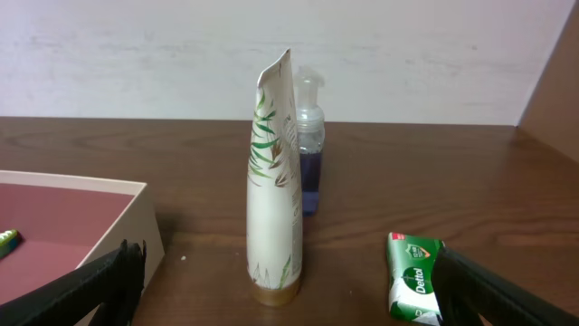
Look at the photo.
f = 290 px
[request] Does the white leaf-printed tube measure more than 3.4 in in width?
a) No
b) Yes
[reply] a
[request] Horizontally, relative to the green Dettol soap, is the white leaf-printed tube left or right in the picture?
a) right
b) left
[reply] b
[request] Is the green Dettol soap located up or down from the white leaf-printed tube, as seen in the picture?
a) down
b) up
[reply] a
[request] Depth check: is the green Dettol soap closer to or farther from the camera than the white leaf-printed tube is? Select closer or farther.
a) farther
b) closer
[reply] a
